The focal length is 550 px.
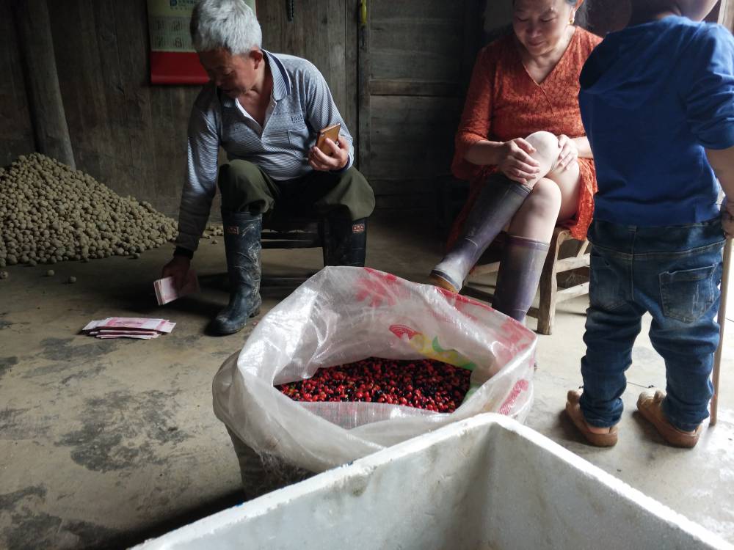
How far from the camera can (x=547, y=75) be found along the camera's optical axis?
1.80m

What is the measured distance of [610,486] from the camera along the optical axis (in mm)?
599

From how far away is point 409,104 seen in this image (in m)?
4.11

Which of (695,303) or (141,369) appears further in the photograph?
(141,369)

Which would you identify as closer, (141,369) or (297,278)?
(141,369)

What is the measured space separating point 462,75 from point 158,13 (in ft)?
7.12

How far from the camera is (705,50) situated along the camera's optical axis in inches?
38.8

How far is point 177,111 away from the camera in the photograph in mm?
3758

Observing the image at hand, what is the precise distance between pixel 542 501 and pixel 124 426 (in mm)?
1124

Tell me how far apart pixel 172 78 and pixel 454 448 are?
11.9ft

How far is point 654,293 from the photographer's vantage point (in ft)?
3.85

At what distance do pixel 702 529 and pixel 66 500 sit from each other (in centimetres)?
116

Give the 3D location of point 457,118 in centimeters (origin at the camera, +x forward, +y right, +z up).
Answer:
(422, 70, 121)

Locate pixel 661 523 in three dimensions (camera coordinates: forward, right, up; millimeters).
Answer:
(557, 301, -254)

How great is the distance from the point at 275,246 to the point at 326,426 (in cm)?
169

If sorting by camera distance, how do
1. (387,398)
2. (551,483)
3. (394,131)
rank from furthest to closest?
(394,131), (387,398), (551,483)

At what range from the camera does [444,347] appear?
108 centimetres

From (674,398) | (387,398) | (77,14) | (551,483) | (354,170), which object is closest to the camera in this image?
(551,483)

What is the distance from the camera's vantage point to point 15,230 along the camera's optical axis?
299 cm

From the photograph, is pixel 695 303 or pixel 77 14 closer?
pixel 695 303

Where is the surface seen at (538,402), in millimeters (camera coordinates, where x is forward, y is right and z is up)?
(1535, 483, -359)

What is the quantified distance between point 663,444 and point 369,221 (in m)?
2.91

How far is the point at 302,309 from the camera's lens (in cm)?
107
